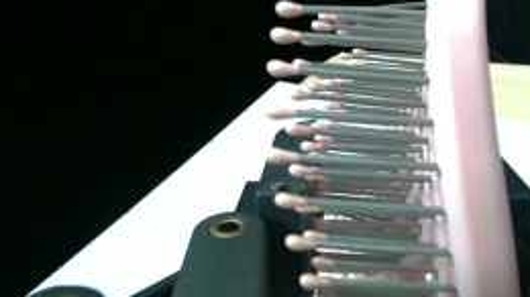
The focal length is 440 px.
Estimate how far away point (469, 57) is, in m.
0.067
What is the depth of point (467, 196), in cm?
6.4
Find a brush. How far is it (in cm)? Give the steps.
Location: (400, 155)
Opposite edges: (289, 172), (498, 152)
Size in pixels = sqrt((498 - 289)**2 + (172 - 152)**2) = 210 px
Physical size ~ 3.6 cm
Depth = focal length * physical size / size in pixels = 440 * 3.6 / 210 = 7.5 cm
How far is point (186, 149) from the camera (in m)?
1.073
